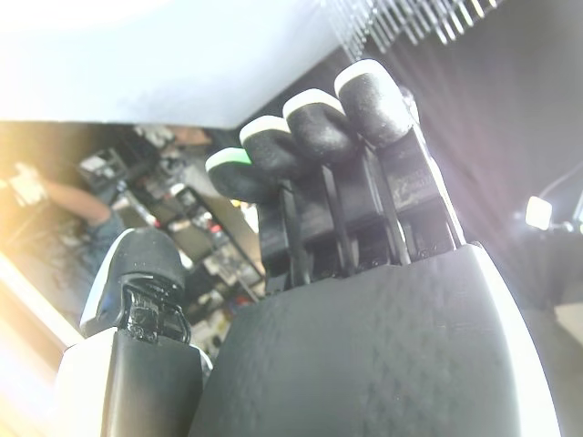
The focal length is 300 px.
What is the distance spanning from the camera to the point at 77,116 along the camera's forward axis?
31.6 cm

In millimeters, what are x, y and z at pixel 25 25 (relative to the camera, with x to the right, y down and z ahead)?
(-188, -136, 188)

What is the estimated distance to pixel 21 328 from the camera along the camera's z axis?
14.70 inches

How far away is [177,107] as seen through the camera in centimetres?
47.5

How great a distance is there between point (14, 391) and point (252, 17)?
1.750 feet

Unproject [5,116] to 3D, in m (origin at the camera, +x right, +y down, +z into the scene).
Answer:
(-0.259, -0.098, 0.245)

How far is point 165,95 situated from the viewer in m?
0.409

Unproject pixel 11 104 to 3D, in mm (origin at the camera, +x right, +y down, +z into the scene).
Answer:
(-247, -105, 238)

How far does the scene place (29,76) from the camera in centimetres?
22.6

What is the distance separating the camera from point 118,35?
0.835 feet

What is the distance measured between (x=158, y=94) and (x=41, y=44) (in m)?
0.190

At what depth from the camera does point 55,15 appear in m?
0.197

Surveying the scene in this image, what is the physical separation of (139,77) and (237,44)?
0.494 ft

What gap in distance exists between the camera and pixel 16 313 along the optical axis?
37.7 cm

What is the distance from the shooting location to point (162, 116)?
46.6 centimetres
